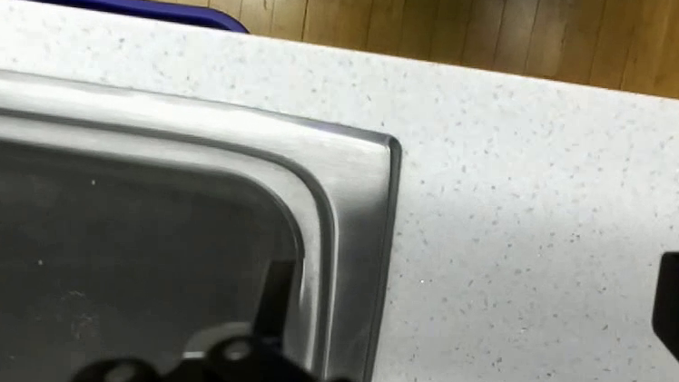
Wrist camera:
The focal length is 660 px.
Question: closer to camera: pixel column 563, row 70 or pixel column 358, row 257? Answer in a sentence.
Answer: Between pixel column 563, row 70 and pixel column 358, row 257, the one more in the foreground is pixel column 358, row 257.

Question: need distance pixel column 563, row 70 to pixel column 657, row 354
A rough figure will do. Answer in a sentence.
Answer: Between pixel column 563, row 70 and pixel column 657, row 354, the distance is 90 cm.

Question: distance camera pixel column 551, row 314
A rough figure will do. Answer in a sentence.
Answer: Pixel column 551, row 314 sits 38 cm from the camera.

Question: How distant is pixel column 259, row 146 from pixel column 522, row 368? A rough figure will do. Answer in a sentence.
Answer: A string stretched from pixel column 522, row 368 to pixel column 259, row 146 would measure 20 cm.

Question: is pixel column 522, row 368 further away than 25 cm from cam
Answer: Yes.

